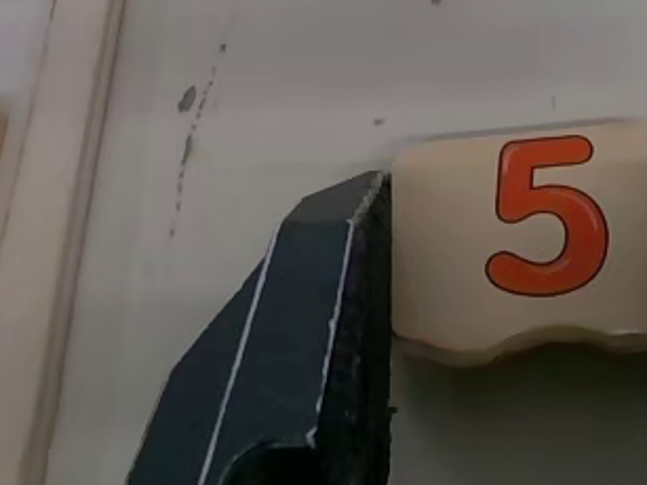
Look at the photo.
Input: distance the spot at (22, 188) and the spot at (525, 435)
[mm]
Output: 74
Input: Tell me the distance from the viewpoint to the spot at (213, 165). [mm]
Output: 115
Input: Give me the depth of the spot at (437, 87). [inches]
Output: 4.4
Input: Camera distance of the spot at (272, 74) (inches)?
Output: 4.7
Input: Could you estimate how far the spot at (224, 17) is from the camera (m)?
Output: 0.125
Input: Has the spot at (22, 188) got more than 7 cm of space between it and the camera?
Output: Yes.
